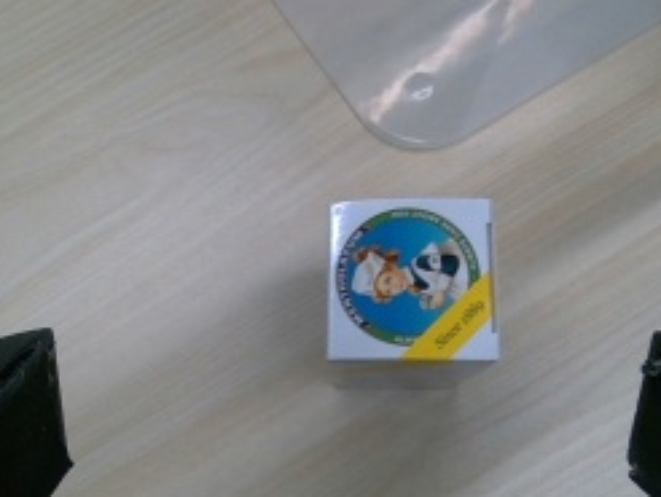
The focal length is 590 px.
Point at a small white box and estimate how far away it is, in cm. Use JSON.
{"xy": [412, 264], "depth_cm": 15.5}
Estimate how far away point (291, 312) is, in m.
0.223
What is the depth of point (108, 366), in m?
0.226
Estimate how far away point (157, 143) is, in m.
0.246
